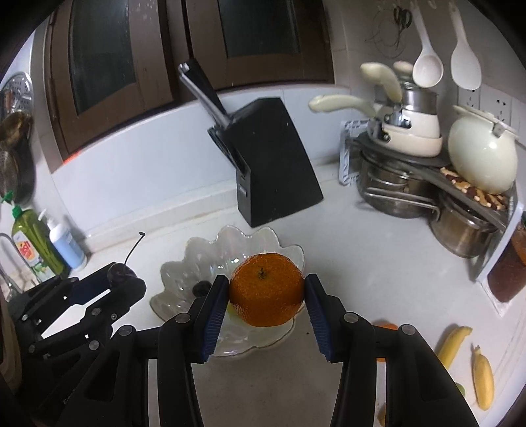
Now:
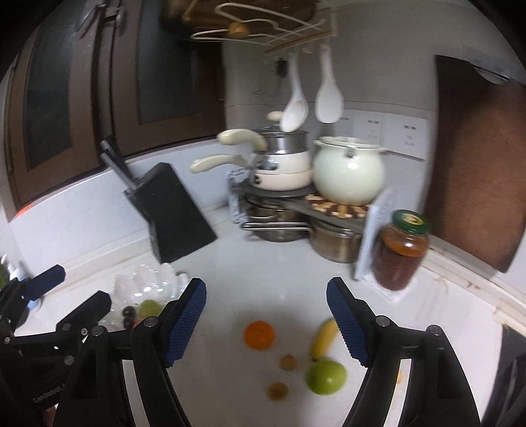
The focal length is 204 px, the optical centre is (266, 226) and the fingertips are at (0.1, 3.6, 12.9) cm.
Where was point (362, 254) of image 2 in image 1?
[494, 255]
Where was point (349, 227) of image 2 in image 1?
[487, 218]
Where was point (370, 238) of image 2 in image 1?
[508, 238]
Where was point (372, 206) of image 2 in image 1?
[516, 201]
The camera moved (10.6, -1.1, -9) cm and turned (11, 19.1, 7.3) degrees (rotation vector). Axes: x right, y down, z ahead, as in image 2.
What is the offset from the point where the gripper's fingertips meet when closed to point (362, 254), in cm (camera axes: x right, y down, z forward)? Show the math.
Match in image 1: (494, 255)
Lens distortion: too large to triangulate
Estimated depth ≈ 33.4 cm
Right of the camera ≈ 17.4 cm
Down from the camera ≈ 5.2 cm
Offset = (right, down, depth) - fingertips = (17.4, 5.2, 33.4) - (0.1, 3.6, 12.9) = (17.3, 1.6, 20.5) cm
Between the fingers? no
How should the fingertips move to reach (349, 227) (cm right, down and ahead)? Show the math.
Match in image 1: (487, 218)
Lens distortion: too large to triangulate
Estimated depth ≈ 34.4 cm
Right of the camera ≈ 15.0 cm
Down from the camera ≈ 0.3 cm
Offset = (right, down, depth) - fingertips = (15.0, 0.3, 34.4) - (0.1, 3.6, 12.9) = (14.9, -3.3, 21.5) cm
Between the fingers? no
